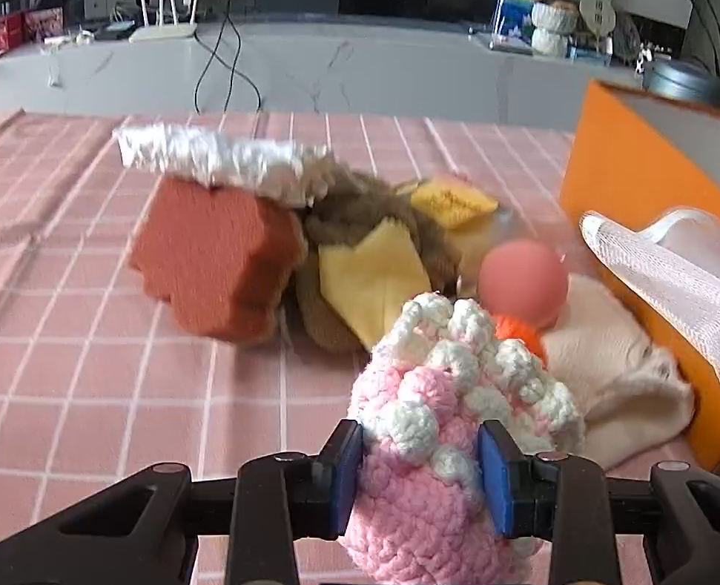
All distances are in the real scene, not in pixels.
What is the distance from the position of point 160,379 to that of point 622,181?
0.309 metres

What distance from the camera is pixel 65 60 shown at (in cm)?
133.6

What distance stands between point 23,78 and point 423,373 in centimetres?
171.8

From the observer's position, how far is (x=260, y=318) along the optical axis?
25.9cm

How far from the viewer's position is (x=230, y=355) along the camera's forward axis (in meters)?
0.284

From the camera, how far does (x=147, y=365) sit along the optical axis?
0.900 ft

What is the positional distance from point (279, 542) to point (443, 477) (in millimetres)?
62

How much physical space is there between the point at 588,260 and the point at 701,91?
4.319 feet

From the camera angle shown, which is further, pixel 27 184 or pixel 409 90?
pixel 409 90

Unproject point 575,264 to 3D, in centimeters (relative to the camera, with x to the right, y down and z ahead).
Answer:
(15.3, -2.0, 37.3)

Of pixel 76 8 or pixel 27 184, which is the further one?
pixel 76 8

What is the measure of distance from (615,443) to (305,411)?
0.151 metres

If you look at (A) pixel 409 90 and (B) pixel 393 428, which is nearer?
(B) pixel 393 428

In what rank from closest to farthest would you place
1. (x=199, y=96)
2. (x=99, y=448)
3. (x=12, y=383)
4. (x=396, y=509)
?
(x=396, y=509)
(x=99, y=448)
(x=12, y=383)
(x=199, y=96)

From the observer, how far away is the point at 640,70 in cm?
149.5

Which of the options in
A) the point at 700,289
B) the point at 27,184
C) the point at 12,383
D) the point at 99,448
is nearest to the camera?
the point at 700,289

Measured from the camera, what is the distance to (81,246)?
35.8 centimetres

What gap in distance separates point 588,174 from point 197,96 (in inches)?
51.96

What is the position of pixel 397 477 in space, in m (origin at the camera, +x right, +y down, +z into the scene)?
(0.008, 0.044, 0.126)

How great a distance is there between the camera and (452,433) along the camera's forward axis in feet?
0.434

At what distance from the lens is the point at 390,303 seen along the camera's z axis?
0.268 m

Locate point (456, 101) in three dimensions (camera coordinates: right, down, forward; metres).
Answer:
(0.269, -0.551, 1.514)

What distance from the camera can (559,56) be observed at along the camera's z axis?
4.944 ft
